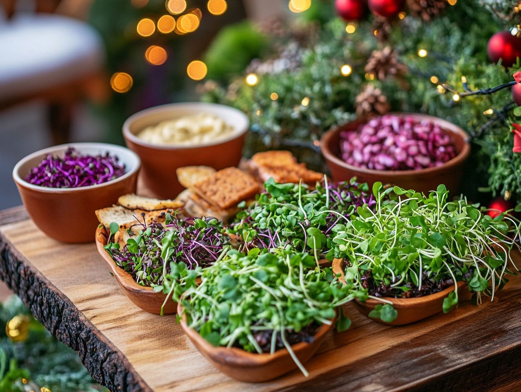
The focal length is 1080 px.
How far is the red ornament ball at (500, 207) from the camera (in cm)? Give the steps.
Opposite edges: (487, 214), (509, 201)
True size ≈ 2.1 cm
Size in the image = sqrt((509 - 487)^2 + (214 - 201)^2) = 26 px
Depth = focal length * true size / size in the image = 1080 * 2.1 / 26 = 87.2 cm
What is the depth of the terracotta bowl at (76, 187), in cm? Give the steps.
Opposite edges: (12, 177), (138, 177)
True size ≈ 10.7 cm
Size in the image = 138 - 12 = 126 px
Depth = focal length * true size / size in the image = 1080 * 10.7 / 126 = 91.7 cm
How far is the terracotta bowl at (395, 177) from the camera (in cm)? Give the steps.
Opposite edges: (320, 141), (469, 156)
True size ≈ 12.8 cm
Size in the image = sqrt((469 - 320)^2 + (156 - 141)^2) = 150 px
Depth = focal length * true size / size in the image = 1080 * 12.8 / 150 = 92.2 cm
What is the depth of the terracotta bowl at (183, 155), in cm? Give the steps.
Opposite edges: (122, 130), (248, 130)
True size ≈ 11.7 cm
Size in the image = 248 - 122 = 126 px
Depth = focal length * true size / size in the image = 1080 * 11.7 / 126 = 100.3 cm
